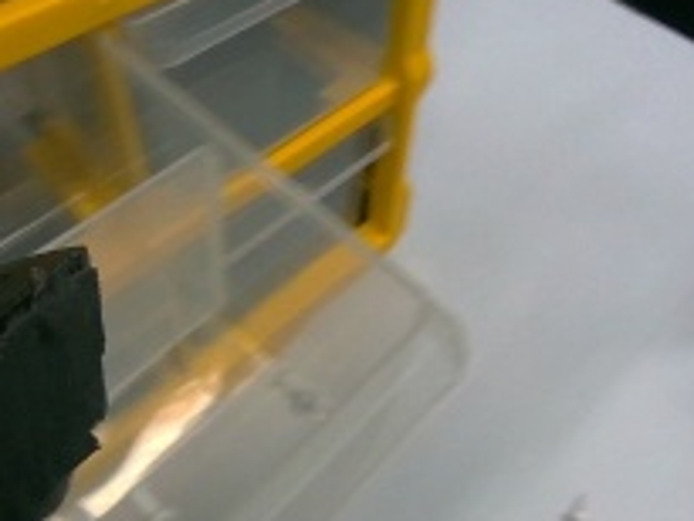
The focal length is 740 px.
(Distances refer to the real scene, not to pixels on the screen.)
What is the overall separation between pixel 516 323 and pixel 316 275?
0.730ft

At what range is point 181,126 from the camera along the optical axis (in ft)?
0.61

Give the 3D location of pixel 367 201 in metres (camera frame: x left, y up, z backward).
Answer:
(-0.011, 0.030, -0.369)

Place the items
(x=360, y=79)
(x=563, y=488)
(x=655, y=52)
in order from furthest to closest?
1. (x=655, y=52)
2. (x=563, y=488)
3. (x=360, y=79)

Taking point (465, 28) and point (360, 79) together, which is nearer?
point (360, 79)

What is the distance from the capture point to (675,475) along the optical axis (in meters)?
0.33

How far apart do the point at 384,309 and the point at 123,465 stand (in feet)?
0.68

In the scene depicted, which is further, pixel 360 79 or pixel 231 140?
pixel 360 79

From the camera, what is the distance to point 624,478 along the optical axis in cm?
33.2

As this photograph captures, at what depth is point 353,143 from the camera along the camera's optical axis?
1.007 ft

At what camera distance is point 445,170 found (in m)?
0.45

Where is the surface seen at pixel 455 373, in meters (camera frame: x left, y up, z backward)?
(-0.022, -0.023, -0.151)

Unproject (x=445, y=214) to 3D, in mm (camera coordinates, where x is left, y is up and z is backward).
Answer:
(-57, 27, -424)

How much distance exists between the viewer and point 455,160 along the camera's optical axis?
45.2 cm

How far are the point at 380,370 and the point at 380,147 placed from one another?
19.1cm

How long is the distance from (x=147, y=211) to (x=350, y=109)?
13.9 centimetres

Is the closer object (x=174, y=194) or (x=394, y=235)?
(x=174, y=194)

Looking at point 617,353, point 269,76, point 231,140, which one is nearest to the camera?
point 231,140

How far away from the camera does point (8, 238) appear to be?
9.32 inches

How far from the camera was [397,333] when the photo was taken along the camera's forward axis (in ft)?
0.52

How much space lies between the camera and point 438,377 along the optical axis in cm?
14.8

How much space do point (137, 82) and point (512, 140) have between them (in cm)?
32.2

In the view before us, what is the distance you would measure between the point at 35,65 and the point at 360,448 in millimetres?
151
